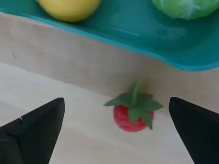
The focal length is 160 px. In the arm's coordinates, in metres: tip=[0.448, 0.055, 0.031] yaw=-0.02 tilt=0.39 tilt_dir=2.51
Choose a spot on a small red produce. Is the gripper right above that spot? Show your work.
Small red produce: at (133, 117)
Where the gripper would land: (121, 102)
Gap right in the picture ≈ 0.010 m
Gap up in the picture ≈ -0.008 m
Picture right, in the arm's axes = (cos(yaw), sin(yaw)) = (cos(-0.02), sin(-0.02)) = (1.000, -0.020)
Picture up, in the arm's axes = (-sin(yaw), cos(yaw)) = (0.020, 1.000)
Move = gap right × picture right + gap up × picture up = 0.010 × (1.000, -0.020) + (-0.008) × (0.020, 1.000) = (0.010, -0.008) m
Target = tip + move = (0.448, 0.055) + (0.010, -0.008) = (0.458, 0.047) m
Distance to move = √(0.010² + (-0.008)²) = 0.013 m
Lined up (within 0.02 m)? 0.013 < 0.02, so yes
